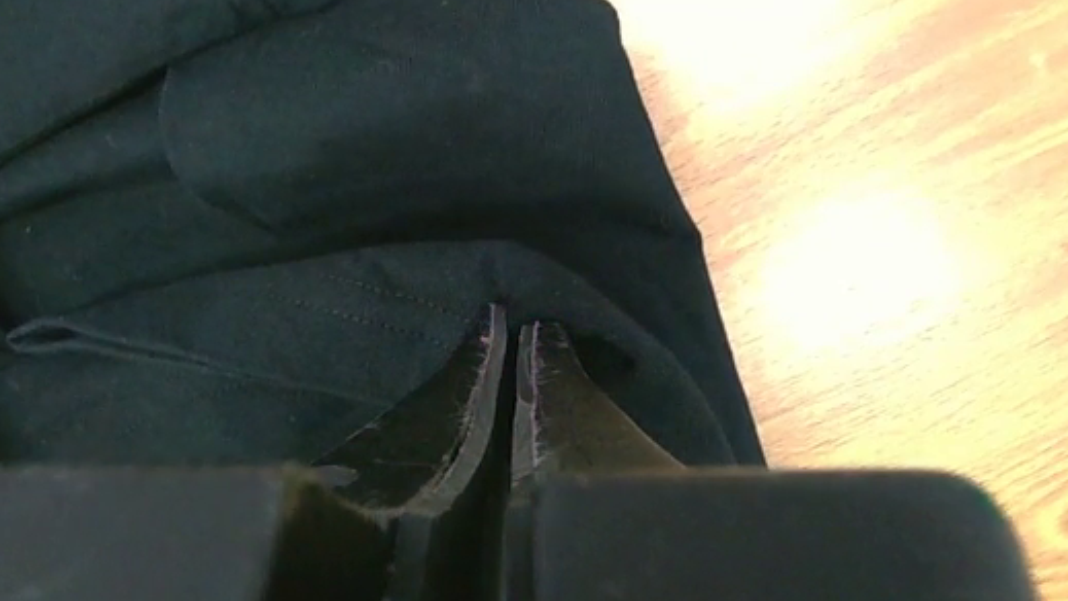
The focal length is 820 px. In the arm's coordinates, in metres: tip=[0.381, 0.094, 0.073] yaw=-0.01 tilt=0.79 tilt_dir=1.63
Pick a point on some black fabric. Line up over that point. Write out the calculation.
Black fabric: at (258, 95)
Spot straight below the gripper: (538, 284)
Gap right in the picture ≈ -0.052 m
Gap up in the picture ≈ 0.043 m
Picture right, in the arm's axes = (cos(yaw), sin(yaw)) = (cos(-0.01), sin(-0.01)) = (1.000, -0.010)
Picture up, in the arm's axes = (-sin(yaw), cos(yaw)) = (0.010, 1.000)
Move = gap right × picture right + gap up × picture up = -0.052 × (1.000, -0.010) + 0.043 × (0.010, 1.000) = (-0.052, 0.044) m
Target = tip + move = (0.381, 0.094) + (-0.052, 0.044) = (0.329, 0.138) m
Length of the move = √((-0.052)² + 0.044²) = 0.068 m
Lined up already (within 0.02 m)? 0.068 ≥ 0.02, so no
